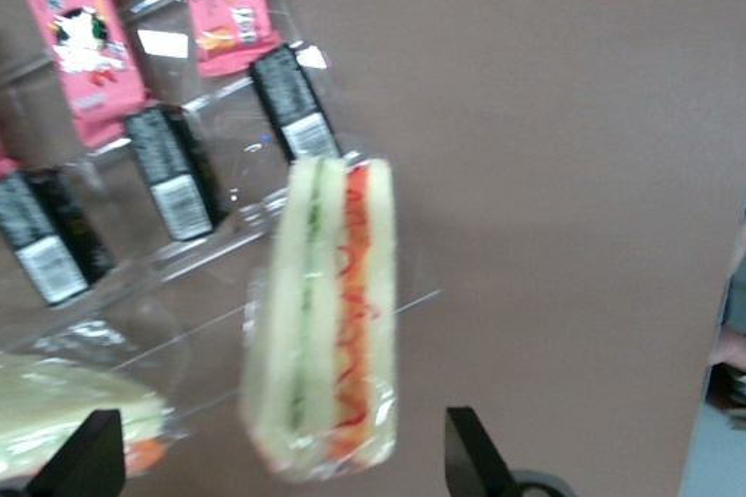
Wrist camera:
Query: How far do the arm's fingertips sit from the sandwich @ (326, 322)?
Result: roughly 7.4 centimetres
